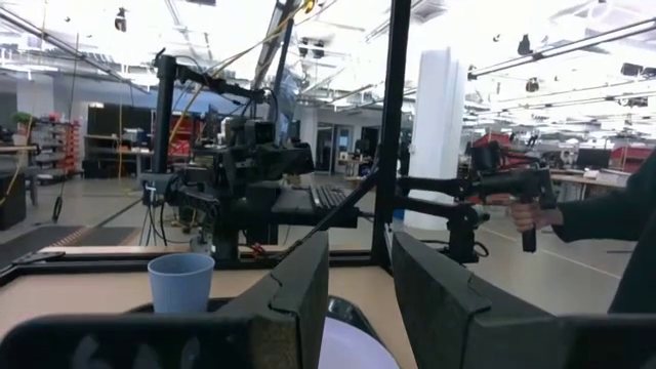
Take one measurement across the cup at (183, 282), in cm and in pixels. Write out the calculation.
Physical size ~ 7.9 cm
Opposite edges: (150, 282), (210, 282)
Apparent size = 210 - 150 = 60 px
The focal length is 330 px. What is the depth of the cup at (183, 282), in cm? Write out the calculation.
Distance from the camera = focal length * physical size / apparent size = 330 * 7.9 / 60 = 43.5 cm
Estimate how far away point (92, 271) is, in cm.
73.7
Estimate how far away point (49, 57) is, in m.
5.20
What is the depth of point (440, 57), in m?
4.48
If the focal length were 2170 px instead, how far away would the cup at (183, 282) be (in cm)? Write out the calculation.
Distance from the camera = focal length * physical size / apparent size = 2170 * 7.9 / 60 = 285.7 cm
